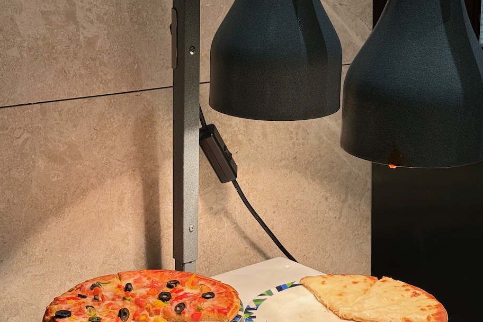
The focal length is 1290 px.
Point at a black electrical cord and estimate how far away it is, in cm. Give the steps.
Location: (250, 206)
Opposite edges: (199, 108), (293, 260)
Size in the image = sqrt((293 - 199)^2 + (260 - 108)^2) = 179 px
Real size ≈ 29.3 cm
Distance from the camera = focal length * real size / size in the image = 1290 * 29.3 / 179 = 211.2 cm
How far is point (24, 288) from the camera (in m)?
1.956
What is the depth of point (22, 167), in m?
1.910
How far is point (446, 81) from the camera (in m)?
1.267
